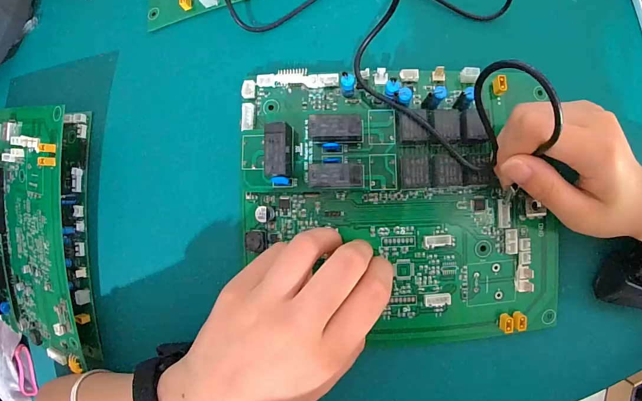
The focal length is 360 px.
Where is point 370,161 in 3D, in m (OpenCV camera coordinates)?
(0.029, -0.023, 0.210)

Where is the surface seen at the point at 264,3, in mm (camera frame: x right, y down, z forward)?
(-44, -136, 227)

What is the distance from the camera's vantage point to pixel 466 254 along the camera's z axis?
21.0 cm

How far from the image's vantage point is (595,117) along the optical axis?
138 mm

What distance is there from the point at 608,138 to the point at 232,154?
218 mm

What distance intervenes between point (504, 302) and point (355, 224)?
11.0 cm

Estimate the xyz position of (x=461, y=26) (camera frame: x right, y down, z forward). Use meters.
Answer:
(0.093, -0.118, 0.212)

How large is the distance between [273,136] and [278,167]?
17 mm

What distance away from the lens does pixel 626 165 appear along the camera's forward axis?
5.29 inches

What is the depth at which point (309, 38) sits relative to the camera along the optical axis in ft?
0.740

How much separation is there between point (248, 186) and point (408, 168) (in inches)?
3.80

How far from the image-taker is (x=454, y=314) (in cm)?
21.1

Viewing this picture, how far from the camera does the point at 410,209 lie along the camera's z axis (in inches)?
8.45

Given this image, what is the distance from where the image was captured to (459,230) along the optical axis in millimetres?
210

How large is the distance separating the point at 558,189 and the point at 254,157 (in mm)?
170

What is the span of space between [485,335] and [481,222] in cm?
7.7

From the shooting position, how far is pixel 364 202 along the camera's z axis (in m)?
0.219

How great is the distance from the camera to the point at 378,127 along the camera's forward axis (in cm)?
21.0
